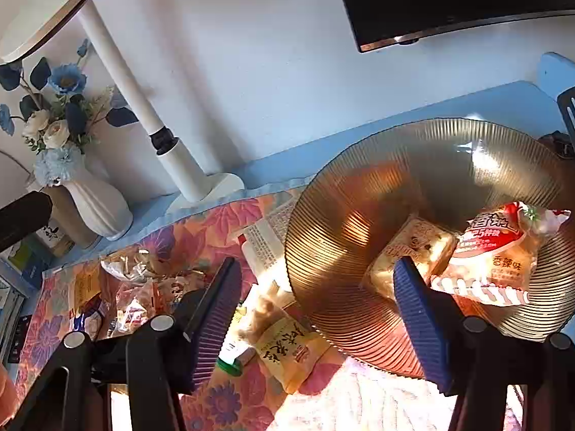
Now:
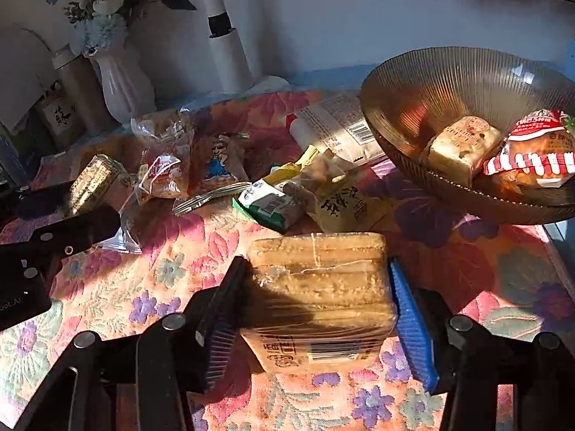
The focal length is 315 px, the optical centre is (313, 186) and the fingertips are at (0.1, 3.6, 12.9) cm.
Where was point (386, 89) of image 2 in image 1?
[326, 198]
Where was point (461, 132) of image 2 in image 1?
[401, 251]
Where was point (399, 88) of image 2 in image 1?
[340, 191]
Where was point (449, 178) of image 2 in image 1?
[391, 303]
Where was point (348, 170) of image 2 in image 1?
[291, 305]
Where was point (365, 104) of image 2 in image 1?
[300, 229]
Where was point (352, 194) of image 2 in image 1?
[291, 340]
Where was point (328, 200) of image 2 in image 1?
[269, 350]
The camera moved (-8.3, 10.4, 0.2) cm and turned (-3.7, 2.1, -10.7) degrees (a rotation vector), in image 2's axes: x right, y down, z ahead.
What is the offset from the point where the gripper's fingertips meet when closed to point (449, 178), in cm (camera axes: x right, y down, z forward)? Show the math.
Match in image 1: (391, 303)
Lens distortion: too large to triangulate
Depth ≈ 26.5 cm
Right of the camera ≈ 12.2 cm
Down from the camera ≈ -0.7 cm
From the fingertips = (right, down, depth) - fingertips = (12.2, -0.7, 26.5) - (0.1, 3.6, 12.9) = (12.1, -4.3, 13.6) cm
Would the fingertips close on that exact spot? no
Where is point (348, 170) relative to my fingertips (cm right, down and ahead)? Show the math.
Match in image 1: (291, 305)
Lens distortion: small
With the camera's turn undone = (291, 305) rotated by (3.7, -2.1, 10.7) degrees = (261, 276)
Disparity in y = 276 - 170 = 106 px
Pixels from centre = 276 - 186 = 90 px
Depth = (focal length × move down - pixels from centre × move ahead) / disparity = (315 × 10.4 - 90 × 0.2) / 106 = (3276 - 18) / 106 = 3258 / 106 = 30.7 cm
Right of the camera = (x - centre x) × depth / focal length = (348 - 313) × 30.7 / 315 = 3.4 cm
Down from the camera = (y - centre y) × depth / focal length = (170 - 186) × 30.7 / 315 = -1.6 cm
From the fingertips = (right, down, depth) - fingertips = (3.4, -1.6, 30.7) - (0.1, 3.6, 12.9) = (3.3, -5.2, 17.8) cm
Would the fingertips close on that exact spot? no
